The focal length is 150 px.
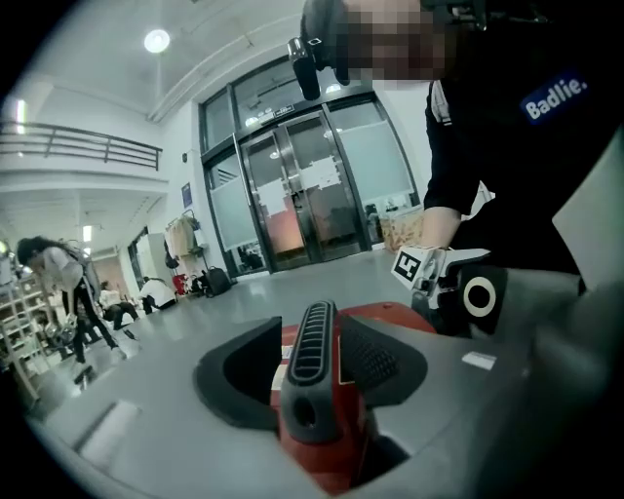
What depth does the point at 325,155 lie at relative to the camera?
6.681ft

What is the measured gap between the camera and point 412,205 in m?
1.956

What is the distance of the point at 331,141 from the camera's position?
6.470ft

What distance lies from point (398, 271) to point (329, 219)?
1.968 metres

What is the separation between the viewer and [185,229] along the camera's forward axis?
6.366 ft

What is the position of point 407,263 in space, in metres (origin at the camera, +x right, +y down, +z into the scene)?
(0.200, 0.036, 0.278)

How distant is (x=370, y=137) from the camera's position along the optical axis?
1.883 metres

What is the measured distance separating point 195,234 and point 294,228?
63.58 inches

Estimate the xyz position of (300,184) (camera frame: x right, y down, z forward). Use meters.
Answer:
(-0.172, -0.961, 2.182)

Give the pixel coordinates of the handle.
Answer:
(310, 352)

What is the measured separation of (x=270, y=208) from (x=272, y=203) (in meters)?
0.087

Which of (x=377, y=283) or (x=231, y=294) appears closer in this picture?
(x=377, y=283)

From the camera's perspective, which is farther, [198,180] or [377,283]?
[198,180]

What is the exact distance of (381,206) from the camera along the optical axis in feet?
6.751

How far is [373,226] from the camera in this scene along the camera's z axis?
2140 mm

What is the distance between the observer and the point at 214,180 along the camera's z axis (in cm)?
251.7

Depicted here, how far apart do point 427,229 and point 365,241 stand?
6.224 feet
